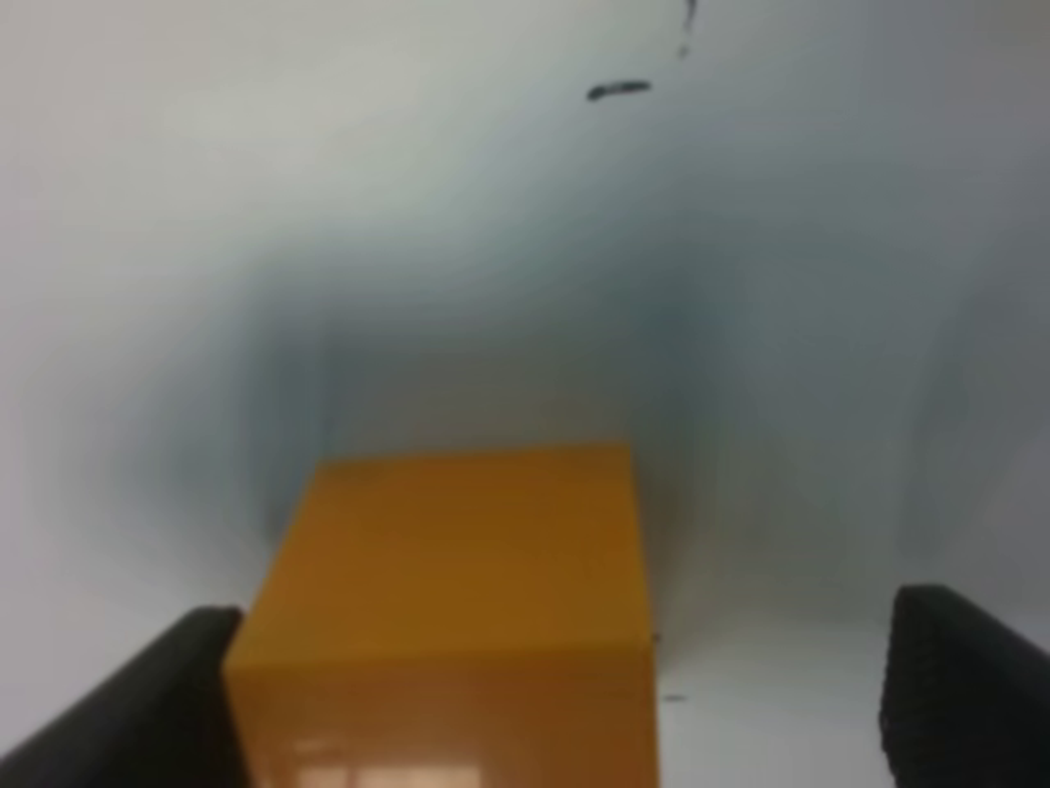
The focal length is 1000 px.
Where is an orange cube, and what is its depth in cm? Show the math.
Location: (450, 606)
Opposite edges: (238, 636), (649, 614)
Size in the image = sqrt((649 - 238)^2 + (636 - 614)^2) = 412 px
Real size ≈ 4.0 cm
Depth = focal length * real size / size in the image = 1000 * 4.0 / 412 = 9.7 cm
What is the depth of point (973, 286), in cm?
12.1
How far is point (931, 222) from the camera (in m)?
0.118
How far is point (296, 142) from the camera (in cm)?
11.5
